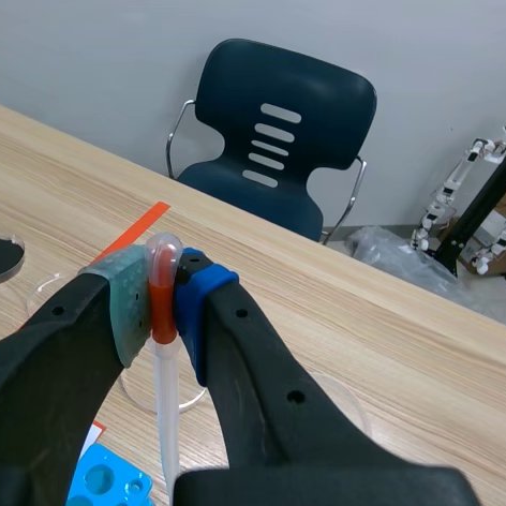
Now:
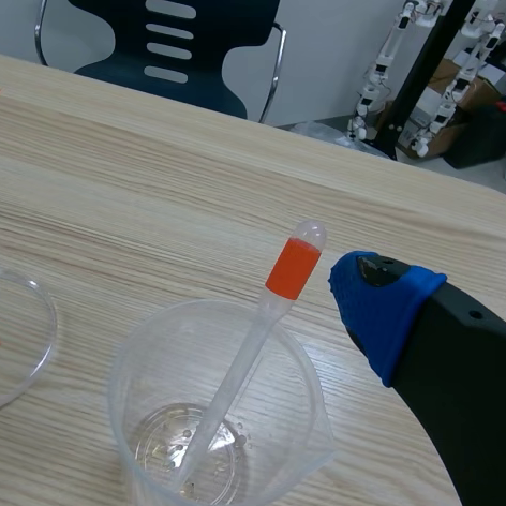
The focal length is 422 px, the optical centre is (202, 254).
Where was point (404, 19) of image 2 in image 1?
[473, 154]
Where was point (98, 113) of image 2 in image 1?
[233, 231]
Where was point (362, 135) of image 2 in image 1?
[425, 246]
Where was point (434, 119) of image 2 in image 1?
[497, 242]
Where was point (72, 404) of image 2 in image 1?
[219, 420]
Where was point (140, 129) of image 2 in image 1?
[260, 247]
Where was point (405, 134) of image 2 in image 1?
[467, 250]
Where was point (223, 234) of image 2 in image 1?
[311, 331]
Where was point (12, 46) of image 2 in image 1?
[143, 140]
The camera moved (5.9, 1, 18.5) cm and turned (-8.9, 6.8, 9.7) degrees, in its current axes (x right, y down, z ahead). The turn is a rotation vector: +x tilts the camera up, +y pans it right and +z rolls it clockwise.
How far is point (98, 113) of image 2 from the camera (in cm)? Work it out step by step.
Same point in image 1: (233, 231)
Lens distortion: small
With the camera's turn undone = (233, 231) rotated by (8.9, -6.8, -9.7) degrees = (173, 164)
Shift in x = 173 − 98 = 75 px
Pixels from centre = 173 − 202 = -29 px
Depth = (focal length × move right − pixels from centre × move ahead) / shift = (422 × 5.9 − (-29) × 18.5) / 75 = (2489.8 − (-536.5)) / 75 = 3026.3 / 75 = 40.4 cm
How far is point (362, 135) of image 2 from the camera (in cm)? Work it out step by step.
Same point in image 1: (425, 246)
Lens distortion: small
With the camera's turn undone = (425, 246) rotated by (8.9, -6.8, -9.7) degrees = (359, 150)
Shift in y = 150 − 135 = 15 px
Pixels from centre = 150 − 254 = -104 px
Depth = (focal length × move down − pixels from centre × move ahead) / shift = (422 × 1 − (-104) × 18.5) / 15 = (422 − (-1924)) / 15 = 2346 / 15 = 156.4 cm
